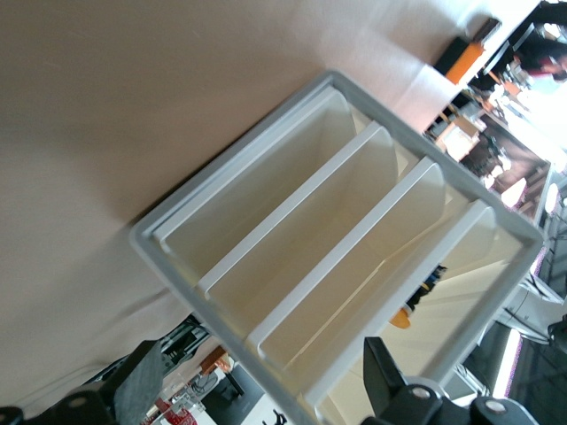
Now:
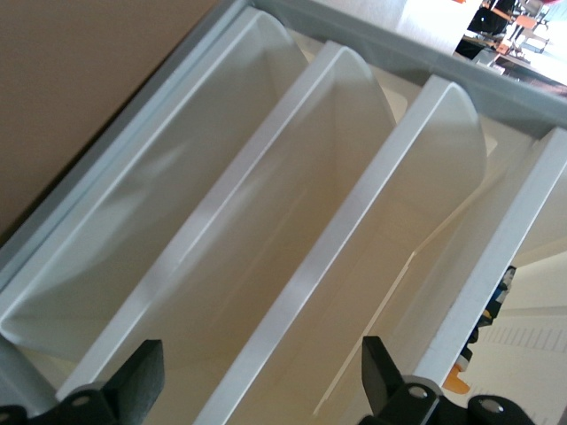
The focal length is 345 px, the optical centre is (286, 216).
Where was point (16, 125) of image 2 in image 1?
[205, 134]
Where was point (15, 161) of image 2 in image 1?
[194, 152]
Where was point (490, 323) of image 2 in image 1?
[427, 293]
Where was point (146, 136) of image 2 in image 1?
[258, 150]
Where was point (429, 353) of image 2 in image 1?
[396, 294]
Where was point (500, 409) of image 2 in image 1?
on the gripper
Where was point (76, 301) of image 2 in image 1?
[186, 239]
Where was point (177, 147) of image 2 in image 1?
[268, 158]
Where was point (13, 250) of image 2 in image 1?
[175, 200]
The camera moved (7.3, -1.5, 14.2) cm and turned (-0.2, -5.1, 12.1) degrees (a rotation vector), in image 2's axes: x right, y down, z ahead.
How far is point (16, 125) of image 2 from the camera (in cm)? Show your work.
Same point in image 1: (205, 134)
Lens distortion: small
Without the rotation = (205, 134) rotated by (0.2, 5.1, -12.1) degrees = (221, 150)
Shift in x = 221 − 16 = 205 px
Pixels from centre = 221 − 286 = -65 px
Depth = (focal length × move right − pixels from centre × move ahead) ÷ shift = (345 × 7.3 − (-65) × 14.2) ÷ 205 = (2518.5 − (-923)) ÷ 205 = 3441.5 ÷ 205 = 16.8 cm
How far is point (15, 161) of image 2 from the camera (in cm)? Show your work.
Same point in image 1: (194, 152)
Lens distortion: small
Without the rotation = (194, 152) rotated by (0.2, 5.1, -12.1) degrees = (215, 169)
Shift in x = 215 − 15 = 200 px
Pixels from centre = 215 − 286 = -71 px
Depth = (focal length × move right − pixels from centre × move ahead) ÷ shift = (345 × 7.3 − (-71) × 14.2) ÷ 200 = (2518.5 − (-1008.2)) ÷ 200 = 3526.7 ÷ 200 = 17.6 cm
